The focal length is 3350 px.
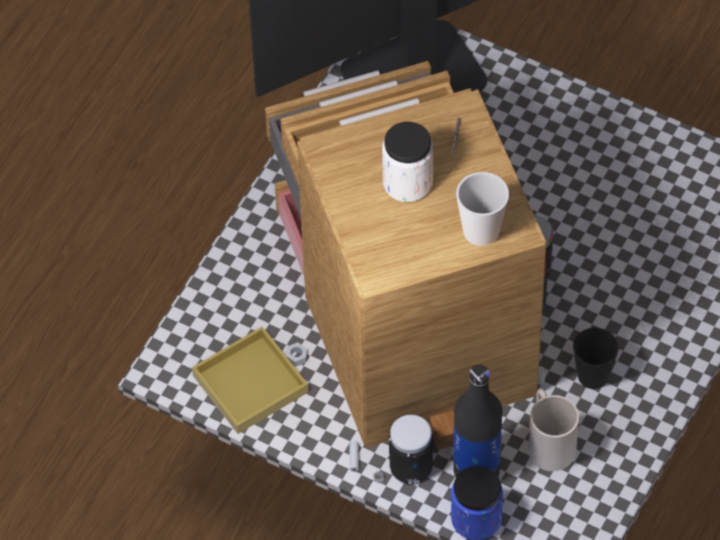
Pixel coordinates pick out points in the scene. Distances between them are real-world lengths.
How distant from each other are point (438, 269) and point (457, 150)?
0.725 feet

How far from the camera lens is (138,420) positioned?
6.445m

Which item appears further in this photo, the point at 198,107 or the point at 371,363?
the point at 198,107

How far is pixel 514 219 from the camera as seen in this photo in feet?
16.817

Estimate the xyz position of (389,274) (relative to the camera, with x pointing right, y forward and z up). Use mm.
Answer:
(44, 5074, -7)

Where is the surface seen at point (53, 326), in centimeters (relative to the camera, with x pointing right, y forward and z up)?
(-60.0, 656.3, -11.0)

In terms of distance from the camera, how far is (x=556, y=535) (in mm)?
5341

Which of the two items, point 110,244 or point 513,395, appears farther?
point 110,244

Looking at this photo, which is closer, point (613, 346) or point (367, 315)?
point (367, 315)

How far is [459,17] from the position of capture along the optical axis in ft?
22.822

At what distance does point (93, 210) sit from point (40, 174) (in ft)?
0.461

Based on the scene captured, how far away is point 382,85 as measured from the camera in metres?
5.427

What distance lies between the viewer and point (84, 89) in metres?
6.871

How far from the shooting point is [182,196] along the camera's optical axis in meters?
6.724

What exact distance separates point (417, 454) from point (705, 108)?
1.740 m

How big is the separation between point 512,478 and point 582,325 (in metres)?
0.314

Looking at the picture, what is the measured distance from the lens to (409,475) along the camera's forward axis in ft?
17.608
